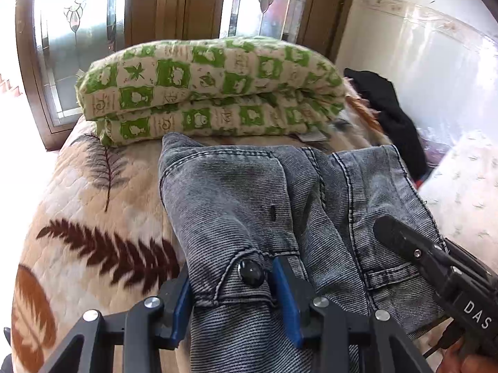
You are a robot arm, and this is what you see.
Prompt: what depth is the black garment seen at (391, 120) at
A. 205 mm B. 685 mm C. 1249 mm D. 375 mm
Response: D. 375 mm

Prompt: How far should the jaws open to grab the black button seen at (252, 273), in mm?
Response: 15 mm

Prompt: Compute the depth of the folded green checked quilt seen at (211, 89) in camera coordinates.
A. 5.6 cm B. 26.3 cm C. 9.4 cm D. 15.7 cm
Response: B. 26.3 cm

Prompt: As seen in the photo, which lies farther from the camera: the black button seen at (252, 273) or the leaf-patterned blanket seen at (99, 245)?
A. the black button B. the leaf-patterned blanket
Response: B. the leaf-patterned blanket

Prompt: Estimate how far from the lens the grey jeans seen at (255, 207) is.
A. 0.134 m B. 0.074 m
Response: A. 0.134 m

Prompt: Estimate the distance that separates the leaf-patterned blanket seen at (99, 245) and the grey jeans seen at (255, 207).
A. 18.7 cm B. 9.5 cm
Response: A. 18.7 cm

